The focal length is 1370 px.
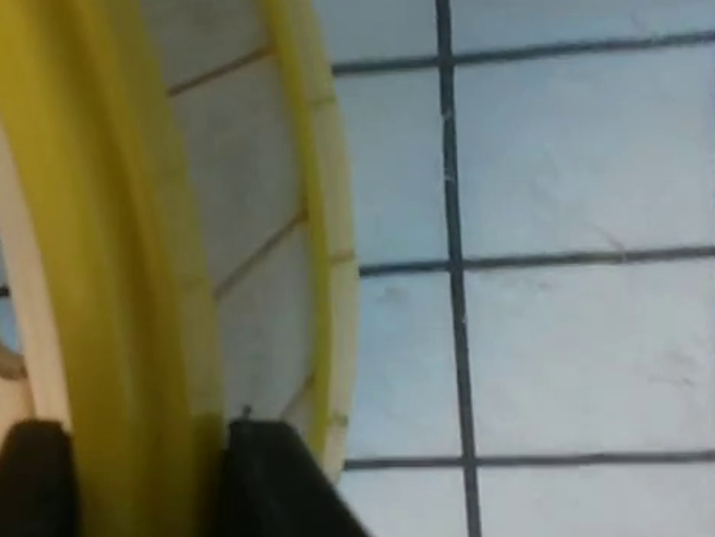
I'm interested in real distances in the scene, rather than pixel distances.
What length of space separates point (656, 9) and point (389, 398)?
8.7 cm

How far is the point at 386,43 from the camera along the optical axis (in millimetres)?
252

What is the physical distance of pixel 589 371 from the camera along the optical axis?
0.27m

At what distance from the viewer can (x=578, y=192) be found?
0.26 m

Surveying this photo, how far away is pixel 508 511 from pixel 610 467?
0.02 meters

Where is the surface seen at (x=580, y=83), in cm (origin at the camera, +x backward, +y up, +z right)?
(-25.5, 3.3, 3.9)

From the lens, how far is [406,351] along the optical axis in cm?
27.0

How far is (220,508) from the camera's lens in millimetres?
106

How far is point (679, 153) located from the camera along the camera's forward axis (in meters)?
0.26

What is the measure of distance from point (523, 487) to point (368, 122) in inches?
3.05

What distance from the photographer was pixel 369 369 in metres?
0.27

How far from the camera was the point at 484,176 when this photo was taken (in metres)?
0.26

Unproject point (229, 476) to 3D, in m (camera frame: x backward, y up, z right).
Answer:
(-0.107, -0.016, -0.010)

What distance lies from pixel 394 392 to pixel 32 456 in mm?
172

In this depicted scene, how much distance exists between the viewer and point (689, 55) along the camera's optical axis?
0.25 m

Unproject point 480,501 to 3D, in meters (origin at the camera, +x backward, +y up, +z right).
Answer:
(-0.278, -0.045, 0.023)

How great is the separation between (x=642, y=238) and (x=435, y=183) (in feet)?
0.12
